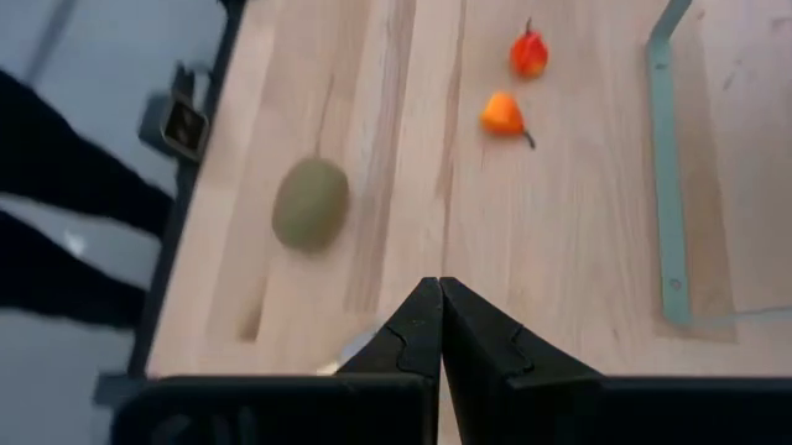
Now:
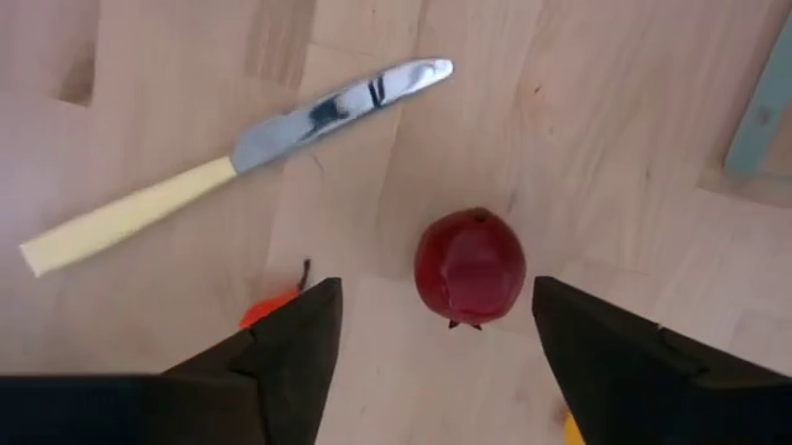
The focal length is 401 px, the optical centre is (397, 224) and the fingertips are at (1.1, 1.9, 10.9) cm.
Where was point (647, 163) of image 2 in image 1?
[611, 324]
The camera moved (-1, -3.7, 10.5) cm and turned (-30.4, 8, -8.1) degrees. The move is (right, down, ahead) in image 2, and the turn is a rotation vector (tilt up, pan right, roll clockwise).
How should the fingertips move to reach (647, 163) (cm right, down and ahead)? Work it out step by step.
Match in image 1: (611, 324)
Lens distortion: small
Corrected for the turn = (611, 324) rotated by (30.4, -8, 8.1) degrees = (542, 131)
Shift in x = 542 − 647 = -105 px
Pixels from centre = 542 − 397 = 145 px
Depth = (focal length × move right − pixels from centre × move ahead) / shift = (401 × (-1) − 145 × 10.5) / (-105) = (-401 − 1522.5) / (-105) = -1923.5 / (-105) = 18.3 cm
Right of the camera ≈ 11.6 cm
Down from the camera ≈ -2.8 cm
From the fingertips = (right, down, depth) − fingertips = (11.6, -2.8, 18.3) − (1.1, 1.9, 10.9) = (10.5, -4.7, 7.4) cm
Between the fingers? no
